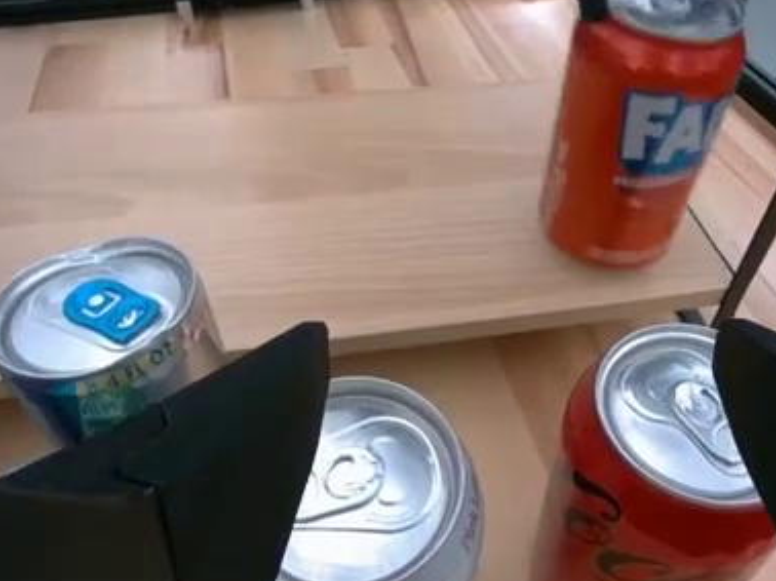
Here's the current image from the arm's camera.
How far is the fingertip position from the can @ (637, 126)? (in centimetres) Around 16.0 centimetres to the can @ (637, 126).
